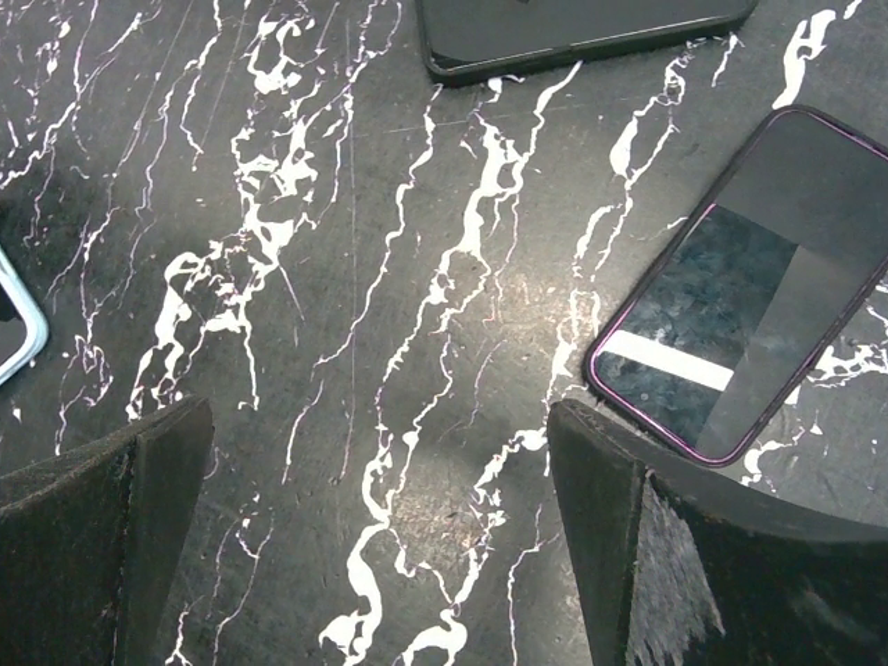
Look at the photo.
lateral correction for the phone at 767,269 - Right
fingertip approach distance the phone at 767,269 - 0.10m
